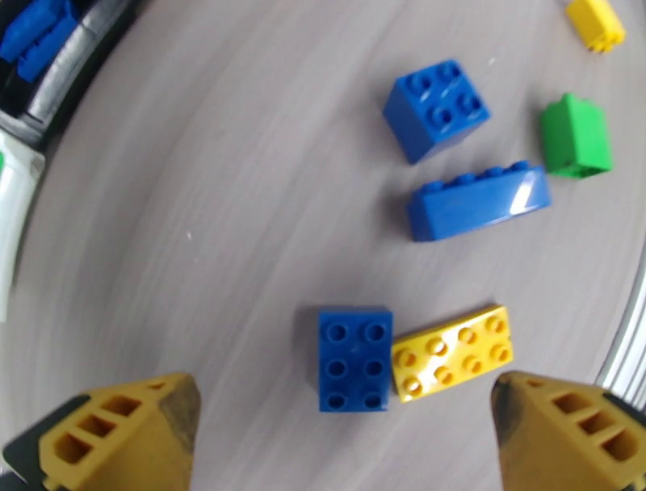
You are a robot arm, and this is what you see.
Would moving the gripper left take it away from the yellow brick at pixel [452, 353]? Yes.
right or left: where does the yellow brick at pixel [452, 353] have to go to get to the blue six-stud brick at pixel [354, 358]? Left.
